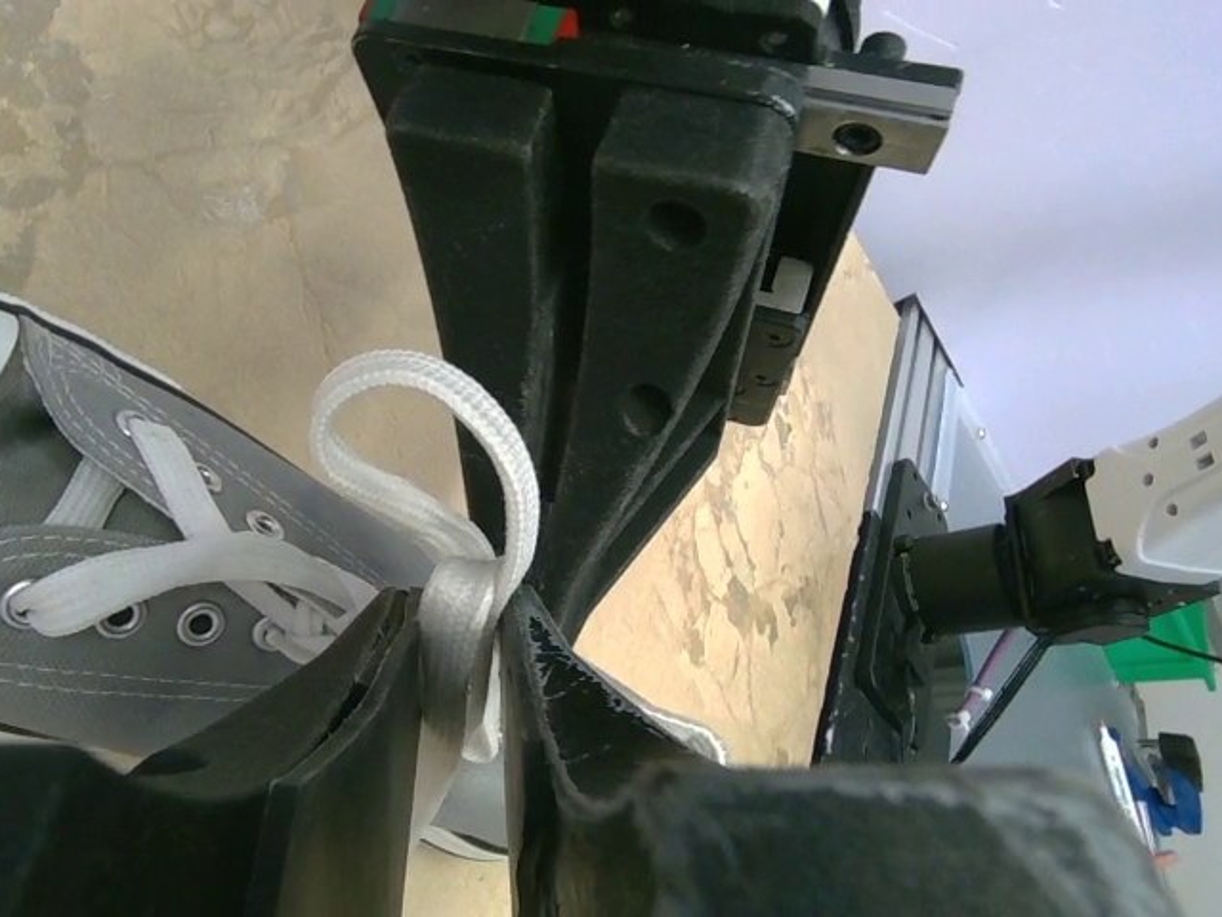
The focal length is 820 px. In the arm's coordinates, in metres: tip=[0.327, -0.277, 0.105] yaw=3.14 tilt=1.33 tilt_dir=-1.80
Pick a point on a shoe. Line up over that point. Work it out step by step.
Shoe: at (10, 554)
Going straight down, the gripper lands at: (228, 671)
Offset right in the picture: about -0.064 m
Offset up in the picture: about 0.007 m
Picture right, in the arm's axes = (cos(yaw), sin(yaw)) = (cos(3.14), sin(3.14)) = (-1.000, 0.002)
Picture up, in the arm's axes = (-sin(yaw), cos(yaw)) = (-0.002, -1.000)
Move = offset right * picture right + offset up * picture up = -0.064 * (-1.000, 0.002) + 0.007 * (-0.002, -1.000) = (0.064, -0.007) m
New position = tip + move = (0.327, -0.277) + (0.064, -0.007) = (0.391, -0.284) m
Length of the move = sqrt(0.064^2 + (-0.007)^2) = 0.064 m
Lined up to begin with (within 0.02 m)? 0.064 >= 0.02, so no
